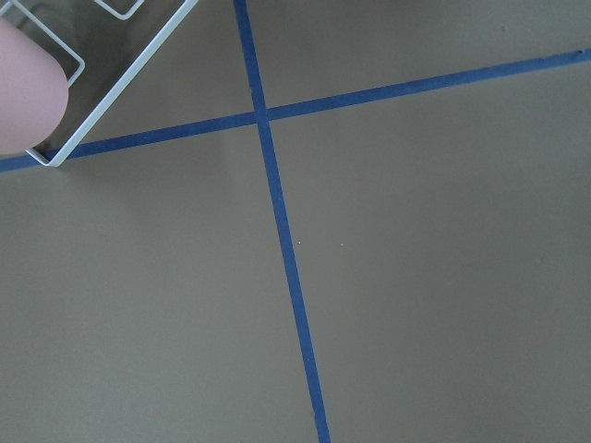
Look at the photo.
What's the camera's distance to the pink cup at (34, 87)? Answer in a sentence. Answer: I'd estimate 26.3 cm.
